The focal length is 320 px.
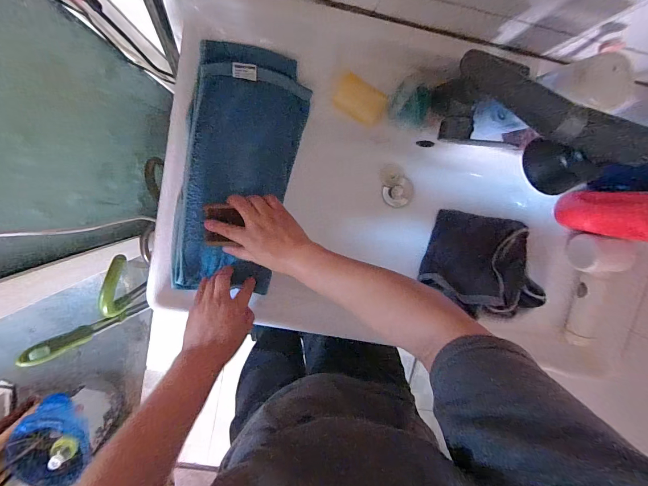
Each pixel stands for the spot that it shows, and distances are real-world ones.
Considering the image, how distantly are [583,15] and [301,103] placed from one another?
1.151 feet

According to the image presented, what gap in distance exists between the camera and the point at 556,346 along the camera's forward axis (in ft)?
1.898

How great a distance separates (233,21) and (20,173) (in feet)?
1.177

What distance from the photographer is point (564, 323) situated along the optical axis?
60.6cm

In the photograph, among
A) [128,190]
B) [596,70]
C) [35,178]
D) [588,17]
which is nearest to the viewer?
[596,70]

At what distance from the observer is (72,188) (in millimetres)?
517

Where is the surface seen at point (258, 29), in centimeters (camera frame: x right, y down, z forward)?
(-9.1, -29.4, 42.6)

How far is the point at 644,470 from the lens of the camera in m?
0.191

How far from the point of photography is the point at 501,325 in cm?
58.9

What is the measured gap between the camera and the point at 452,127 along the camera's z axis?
1.503 ft

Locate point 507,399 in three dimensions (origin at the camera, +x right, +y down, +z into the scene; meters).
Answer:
(0.140, 0.120, 0.257)

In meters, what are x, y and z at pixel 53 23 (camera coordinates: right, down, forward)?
(-0.362, -0.294, 0.399)

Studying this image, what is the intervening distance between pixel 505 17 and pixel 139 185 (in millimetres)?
738

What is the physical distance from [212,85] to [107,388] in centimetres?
122.9

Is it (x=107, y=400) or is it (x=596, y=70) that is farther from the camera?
(x=107, y=400)

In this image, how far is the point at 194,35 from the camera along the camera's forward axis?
0.416 meters

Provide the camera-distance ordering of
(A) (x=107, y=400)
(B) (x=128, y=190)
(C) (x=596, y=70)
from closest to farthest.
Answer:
1. (C) (x=596, y=70)
2. (B) (x=128, y=190)
3. (A) (x=107, y=400)

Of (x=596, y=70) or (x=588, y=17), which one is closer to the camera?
(x=596, y=70)

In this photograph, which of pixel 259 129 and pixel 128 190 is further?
pixel 128 190

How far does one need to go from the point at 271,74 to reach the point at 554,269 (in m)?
0.591

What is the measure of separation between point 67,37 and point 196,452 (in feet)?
4.494

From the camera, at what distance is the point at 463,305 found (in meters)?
0.602

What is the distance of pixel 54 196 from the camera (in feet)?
1.588
